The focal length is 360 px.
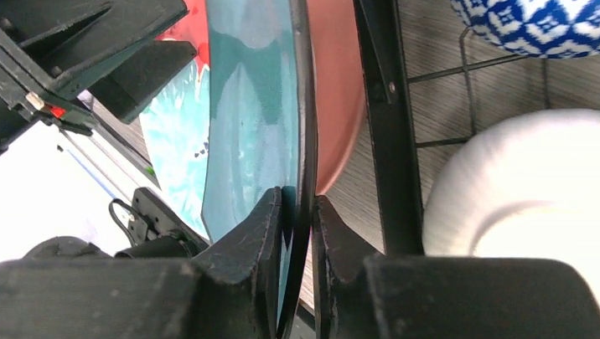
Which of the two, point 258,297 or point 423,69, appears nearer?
point 258,297

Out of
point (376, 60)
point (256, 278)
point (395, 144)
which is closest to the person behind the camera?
point (256, 278)

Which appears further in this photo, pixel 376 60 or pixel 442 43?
pixel 442 43

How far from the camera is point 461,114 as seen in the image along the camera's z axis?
0.211 metres

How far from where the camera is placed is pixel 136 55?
0.267 m

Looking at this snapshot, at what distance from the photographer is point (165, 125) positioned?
1.034 feet

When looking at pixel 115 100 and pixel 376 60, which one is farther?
pixel 115 100

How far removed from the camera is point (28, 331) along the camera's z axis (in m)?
0.031

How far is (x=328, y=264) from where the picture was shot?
0.251 feet

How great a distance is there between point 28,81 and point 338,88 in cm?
14.8

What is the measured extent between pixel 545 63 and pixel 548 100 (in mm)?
20

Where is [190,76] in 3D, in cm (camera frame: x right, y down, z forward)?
(-8.6, -7.3, 28.5)

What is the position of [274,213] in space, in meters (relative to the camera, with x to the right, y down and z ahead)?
(-0.008, 0.014, 0.117)

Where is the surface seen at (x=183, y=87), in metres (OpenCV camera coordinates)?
(-0.095, -0.067, 0.293)

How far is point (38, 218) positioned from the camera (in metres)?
0.576

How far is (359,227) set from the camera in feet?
0.868

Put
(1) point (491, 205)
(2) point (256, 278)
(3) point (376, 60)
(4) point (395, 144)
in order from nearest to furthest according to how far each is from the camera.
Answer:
(2) point (256, 278), (1) point (491, 205), (3) point (376, 60), (4) point (395, 144)

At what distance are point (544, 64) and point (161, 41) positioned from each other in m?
0.251

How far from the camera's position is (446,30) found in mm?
209

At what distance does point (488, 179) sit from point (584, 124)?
41 mm

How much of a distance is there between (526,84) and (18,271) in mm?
222

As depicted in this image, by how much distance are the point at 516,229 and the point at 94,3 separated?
219mm

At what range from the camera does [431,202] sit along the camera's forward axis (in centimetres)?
17.4
